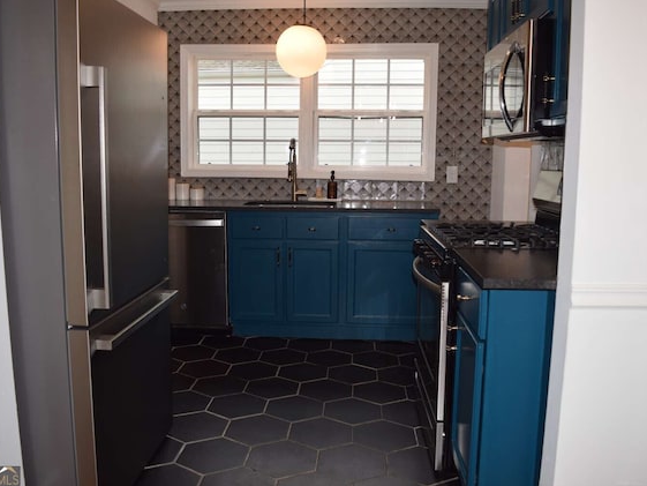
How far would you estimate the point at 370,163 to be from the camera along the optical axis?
4.49m

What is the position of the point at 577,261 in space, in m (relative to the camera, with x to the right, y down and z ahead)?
(0.65, 0.05, 1.48)

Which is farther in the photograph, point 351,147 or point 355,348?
point 351,147

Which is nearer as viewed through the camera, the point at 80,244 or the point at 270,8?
the point at 80,244

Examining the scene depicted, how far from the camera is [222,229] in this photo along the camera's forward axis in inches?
152

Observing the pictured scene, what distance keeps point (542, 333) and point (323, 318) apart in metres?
2.28

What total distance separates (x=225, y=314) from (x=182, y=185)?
3.71 ft

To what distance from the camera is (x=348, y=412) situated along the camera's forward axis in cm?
282

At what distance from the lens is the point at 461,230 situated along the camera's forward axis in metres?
2.67

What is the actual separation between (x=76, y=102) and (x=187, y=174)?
118 inches

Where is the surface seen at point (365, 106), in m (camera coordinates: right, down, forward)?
(0.32, -1.07, 4.49)

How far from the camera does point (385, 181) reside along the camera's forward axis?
4473mm

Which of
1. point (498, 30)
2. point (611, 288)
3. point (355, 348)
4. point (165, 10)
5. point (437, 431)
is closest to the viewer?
point (611, 288)

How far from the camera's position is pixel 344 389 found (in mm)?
3098

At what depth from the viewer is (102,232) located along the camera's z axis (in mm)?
1734

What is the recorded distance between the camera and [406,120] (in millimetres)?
4464

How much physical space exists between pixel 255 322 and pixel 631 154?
2903 millimetres

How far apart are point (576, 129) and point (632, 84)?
16 cm

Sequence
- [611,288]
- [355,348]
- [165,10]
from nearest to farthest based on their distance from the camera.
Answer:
1. [611,288]
2. [355,348]
3. [165,10]

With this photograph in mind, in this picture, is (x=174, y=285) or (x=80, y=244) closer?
(x=80, y=244)

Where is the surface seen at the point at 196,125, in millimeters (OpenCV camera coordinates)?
(-1020, -946, 4587)

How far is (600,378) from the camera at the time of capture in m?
1.54

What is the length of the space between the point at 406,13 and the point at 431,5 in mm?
193
